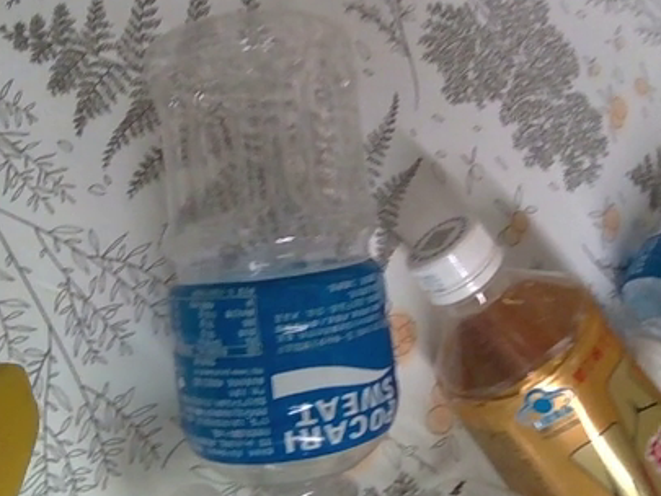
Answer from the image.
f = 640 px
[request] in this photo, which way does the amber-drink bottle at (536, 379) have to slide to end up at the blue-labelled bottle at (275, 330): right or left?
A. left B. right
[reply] A. left
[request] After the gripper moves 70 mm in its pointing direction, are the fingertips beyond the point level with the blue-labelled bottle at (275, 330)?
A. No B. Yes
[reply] B. Yes
